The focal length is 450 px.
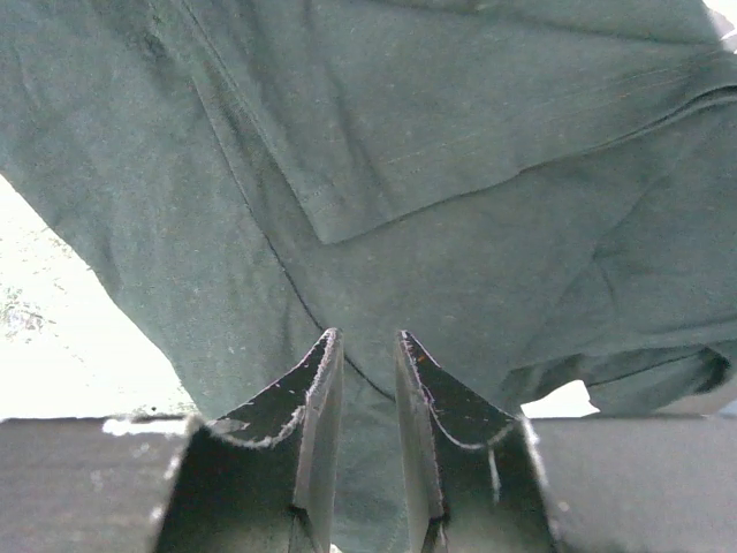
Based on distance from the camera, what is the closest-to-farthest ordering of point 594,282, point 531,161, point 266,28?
point 266,28
point 531,161
point 594,282

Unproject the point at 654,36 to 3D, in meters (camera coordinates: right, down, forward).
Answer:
(0.113, -0.099, 0.179)

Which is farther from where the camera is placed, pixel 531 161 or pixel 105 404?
pixel 105 404

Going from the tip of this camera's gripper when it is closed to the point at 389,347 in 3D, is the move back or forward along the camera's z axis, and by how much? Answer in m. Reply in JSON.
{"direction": "forward", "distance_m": 0.066}

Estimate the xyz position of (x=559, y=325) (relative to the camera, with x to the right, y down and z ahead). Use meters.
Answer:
(0.091, 0.021, 0.219)

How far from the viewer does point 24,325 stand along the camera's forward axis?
0.20 metres

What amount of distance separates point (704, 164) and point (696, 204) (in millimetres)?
18

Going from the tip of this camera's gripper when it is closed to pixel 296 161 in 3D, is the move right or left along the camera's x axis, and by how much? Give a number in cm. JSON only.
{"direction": "left", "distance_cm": 3.0}

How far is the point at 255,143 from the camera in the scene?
181mm

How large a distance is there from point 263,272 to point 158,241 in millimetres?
45

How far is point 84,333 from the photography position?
0.660 ft

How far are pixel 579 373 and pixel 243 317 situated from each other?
0.17m

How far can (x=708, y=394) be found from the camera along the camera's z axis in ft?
0.79

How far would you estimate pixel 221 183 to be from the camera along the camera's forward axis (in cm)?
18.5

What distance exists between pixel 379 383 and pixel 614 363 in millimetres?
121

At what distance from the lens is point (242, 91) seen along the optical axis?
0.571 ft

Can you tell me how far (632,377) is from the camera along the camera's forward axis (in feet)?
0.76

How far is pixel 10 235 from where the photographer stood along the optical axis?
0.18 meters

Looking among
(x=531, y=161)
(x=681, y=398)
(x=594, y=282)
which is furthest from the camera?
(x=681, y=398)

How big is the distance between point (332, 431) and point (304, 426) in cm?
5.1

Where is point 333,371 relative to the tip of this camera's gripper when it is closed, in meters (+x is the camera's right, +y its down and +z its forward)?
(-0.010, 0.007, -0.018)

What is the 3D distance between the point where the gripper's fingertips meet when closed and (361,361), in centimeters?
7.1

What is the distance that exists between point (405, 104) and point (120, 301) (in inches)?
5.87

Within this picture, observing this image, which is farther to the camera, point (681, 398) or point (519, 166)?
point (681, 398)

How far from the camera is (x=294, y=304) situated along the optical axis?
0.20 meters

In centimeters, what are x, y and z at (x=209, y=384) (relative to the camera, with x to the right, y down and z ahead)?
(-7.8, 4.9, 21.5)

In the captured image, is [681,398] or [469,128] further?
[681,398]
